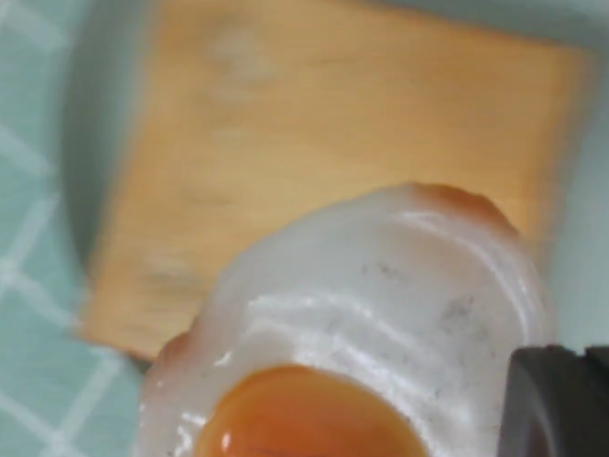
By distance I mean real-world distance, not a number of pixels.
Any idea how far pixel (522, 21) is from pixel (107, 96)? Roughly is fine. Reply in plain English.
I get 139mm.
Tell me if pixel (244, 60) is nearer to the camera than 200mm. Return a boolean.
false
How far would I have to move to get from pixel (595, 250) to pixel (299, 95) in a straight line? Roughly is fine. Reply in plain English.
roughly 93mm
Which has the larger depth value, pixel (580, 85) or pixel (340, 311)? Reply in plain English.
Pixel (580, 85) is further away.
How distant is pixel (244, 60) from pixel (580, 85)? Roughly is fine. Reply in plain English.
About 94mm apart.
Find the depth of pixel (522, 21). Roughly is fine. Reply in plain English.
Maybe 240mm.
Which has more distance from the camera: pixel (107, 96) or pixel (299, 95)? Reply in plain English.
It's pixel (107, 96).
